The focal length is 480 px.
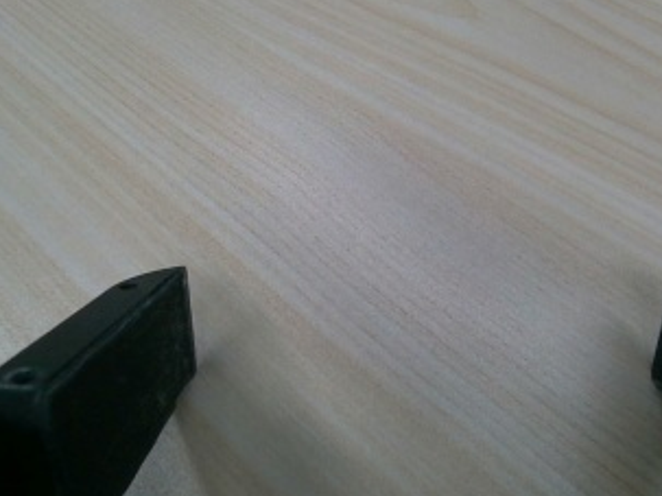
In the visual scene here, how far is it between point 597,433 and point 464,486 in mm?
28

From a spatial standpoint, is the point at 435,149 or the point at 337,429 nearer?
the point at 337,429

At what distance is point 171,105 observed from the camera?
0.443 feet

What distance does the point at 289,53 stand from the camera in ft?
0.462

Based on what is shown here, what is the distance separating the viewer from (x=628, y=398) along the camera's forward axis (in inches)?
3.56

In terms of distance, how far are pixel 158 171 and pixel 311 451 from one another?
3.08 inches

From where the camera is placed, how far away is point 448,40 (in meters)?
0.139

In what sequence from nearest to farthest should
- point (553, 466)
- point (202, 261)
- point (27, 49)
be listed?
point (553, 466) → point (202, 261) → point (27, 49)

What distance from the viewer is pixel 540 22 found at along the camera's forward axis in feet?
0.457

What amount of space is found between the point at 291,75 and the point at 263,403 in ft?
0.294

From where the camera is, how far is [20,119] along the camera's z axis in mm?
137

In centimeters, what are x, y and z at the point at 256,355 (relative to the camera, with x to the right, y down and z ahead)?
(-1.5, 2.3, 10.2)

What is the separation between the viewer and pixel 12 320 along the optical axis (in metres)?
0.111

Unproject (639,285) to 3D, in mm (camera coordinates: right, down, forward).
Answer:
(69, 8, 100)

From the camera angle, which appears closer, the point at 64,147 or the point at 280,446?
the point at 280,446

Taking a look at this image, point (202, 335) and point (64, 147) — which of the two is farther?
point (64, 147)

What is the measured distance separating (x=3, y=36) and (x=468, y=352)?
6.44 inches

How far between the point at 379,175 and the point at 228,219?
38 millimetres

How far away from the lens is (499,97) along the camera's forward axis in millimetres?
127

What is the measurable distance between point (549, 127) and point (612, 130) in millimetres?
17

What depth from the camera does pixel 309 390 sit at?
0.097m

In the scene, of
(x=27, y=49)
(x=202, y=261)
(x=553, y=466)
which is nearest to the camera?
(x=553, y=466)

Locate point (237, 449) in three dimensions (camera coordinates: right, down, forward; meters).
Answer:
(-0.018, 0.039, 0.094)
